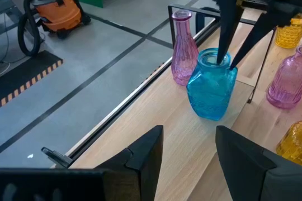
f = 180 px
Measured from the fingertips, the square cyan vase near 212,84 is 0.157 m away.
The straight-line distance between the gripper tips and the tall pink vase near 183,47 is 0.259 m.
